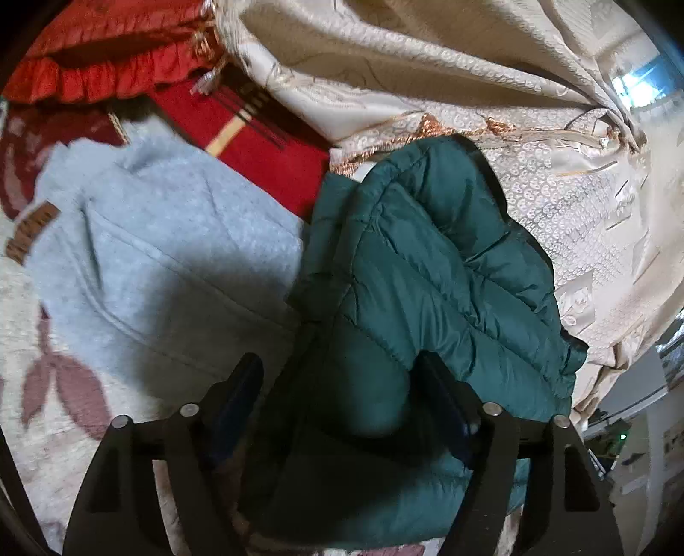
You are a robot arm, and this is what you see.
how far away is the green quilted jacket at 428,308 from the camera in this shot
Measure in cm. Its depth is about 11.5 cm.
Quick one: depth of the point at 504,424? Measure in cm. It's roughly 6.1 cm from the lens.
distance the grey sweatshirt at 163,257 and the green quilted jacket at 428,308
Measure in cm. About 13.5 cm, straight-line.
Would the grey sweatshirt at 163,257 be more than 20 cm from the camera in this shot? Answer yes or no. No
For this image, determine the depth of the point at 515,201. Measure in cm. Roughly 21.5 cm.
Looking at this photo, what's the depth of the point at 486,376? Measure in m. Roughly 0.119 m from the viewpoint.
